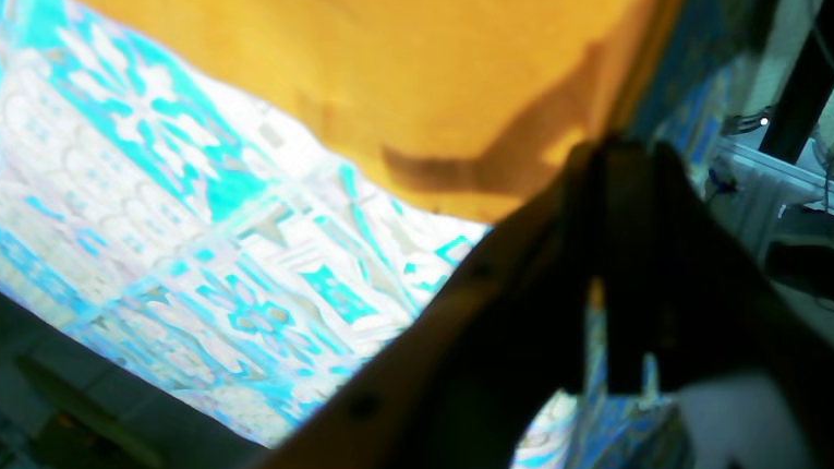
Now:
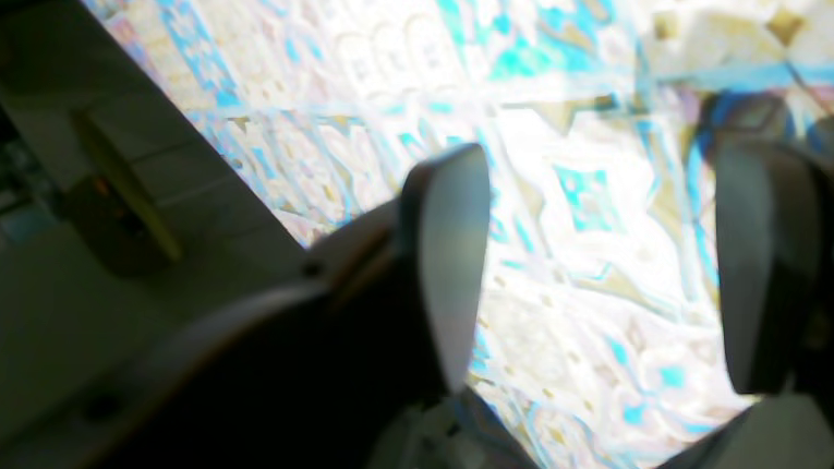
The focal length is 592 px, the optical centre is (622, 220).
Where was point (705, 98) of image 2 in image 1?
[337, 181]
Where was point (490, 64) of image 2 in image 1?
[207, 206]
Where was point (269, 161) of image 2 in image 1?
[139, 349]
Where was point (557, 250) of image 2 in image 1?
[351, 344]
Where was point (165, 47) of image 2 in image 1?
[17, 277]
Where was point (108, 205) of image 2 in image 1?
[79, 437]
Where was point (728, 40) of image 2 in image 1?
[313, 130]
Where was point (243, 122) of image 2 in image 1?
[101, 321]
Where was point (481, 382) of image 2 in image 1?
out of view
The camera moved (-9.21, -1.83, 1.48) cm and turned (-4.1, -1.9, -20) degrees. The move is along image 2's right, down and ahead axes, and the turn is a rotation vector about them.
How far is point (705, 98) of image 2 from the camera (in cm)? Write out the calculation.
Match in image 1: (337, 181)
Lens distortion: small
Without the rotation = (337, 181) rotated by (4.1, 1.9, 20) degrees = (395, 48)
Shift in x = 395 − 705 = -310 px
Pixels from centre = 395 − 622 = -227 px
Depth = (focal length × move right − pixels from centre × move ahead) ÷ shift = (592 × (-9.21) − (-227) × 1.48) ÷ (-310) = (-5452.32 − (-335.96)) ÷ (-310) = -5116.36 ÷ (-310) = 16.5 cm
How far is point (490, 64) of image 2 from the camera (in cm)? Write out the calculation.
Match in image 1: (207, 206)
Lens distortion: small
Without the rotation = (207, 206) rotated by (4.1, 1.9, 20) degrees = (267, 28)
Shift in x = 267 − 490 = -223 px
Pixels from centre = 267 − 622 = -355 px
Depth = (focal length × move right − pixels from centre × move ahead) ÷ shift = (592 × (-9.21) − (-355) × 1.48) ÷ (-223) = (-5452.32 − (-525.4)) ÷ (-223) = -4926.92 ÷ (-223) = 22.1 cm
